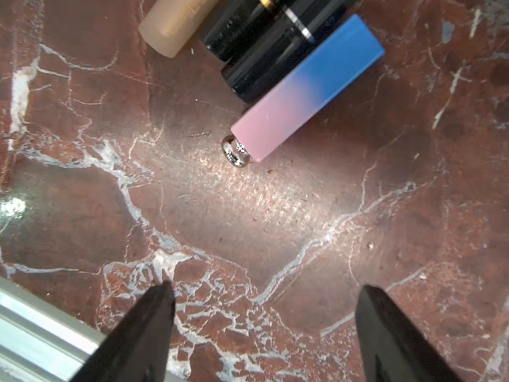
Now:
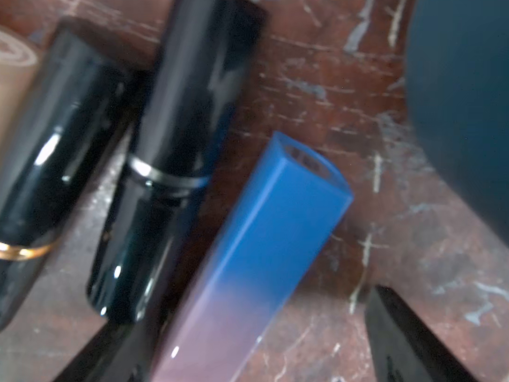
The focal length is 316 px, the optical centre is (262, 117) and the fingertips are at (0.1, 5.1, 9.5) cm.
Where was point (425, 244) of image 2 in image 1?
[498, 85]
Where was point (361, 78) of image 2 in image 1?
out of view
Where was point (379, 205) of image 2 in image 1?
[472, 47]
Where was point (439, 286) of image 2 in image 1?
[502, 122]
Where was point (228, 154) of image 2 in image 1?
out of view
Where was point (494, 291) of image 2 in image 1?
out of view
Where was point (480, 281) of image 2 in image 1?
out of view
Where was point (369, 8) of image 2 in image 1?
out of view
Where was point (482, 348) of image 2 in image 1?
out of view
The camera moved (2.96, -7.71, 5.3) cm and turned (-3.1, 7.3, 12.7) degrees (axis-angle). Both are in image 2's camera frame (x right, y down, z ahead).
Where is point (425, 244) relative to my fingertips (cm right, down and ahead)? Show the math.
Same point in image 1: (498, 85)
Lens distortion: small
Without the rotation = (498, 85) rotated by (3.1, -7.3, -12.7) degrees = (429, 27)
Disparity in y = 27 - 244 = -217 px
Pixels from centre = 27 - 117 = -90 px
Depth = (focal length × move down - pixels from centre × move ahead) / disparity = (316 × (-7.71) - (-90) × 5.3) / (-217) = (-2436.36 - (-477)) / (-217) = -1959.36 / (-217) = 9.0 cm
Right of the camera ≈ 4.7 cm
Down from the camera ≈ 3.4 cm
From the fingertips = (right, down, depth) - fingertips = (4.7, 3.4, 9.0) - (0.1, 5.1, 9.5) = (4.6, -1.7, -0.5) cm
If I closed now, would that point be between the fingertips? maybe
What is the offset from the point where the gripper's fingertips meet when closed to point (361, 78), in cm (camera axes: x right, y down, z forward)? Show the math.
Same point in image 1: out of view, so can't triangulate
Depth ≈ 8.2 cm
Right of the camera = (x - centre x) × depth / focal length = (361 - 262) × 8.2 / 316 = 2.6 cm
Down from the camera = (y - centre y) × depth / focal length = (78 - 117) × 8.2 / 316 = -1.0 cm
From the fingertips = (right, down, depth) - fingertips = (2.6, -1.0, 8.2) - (0.1, 5.1, 9.5) = (2.5, -6.1, -1.3) cm
If I closed now, would that point be between the fingertips? no
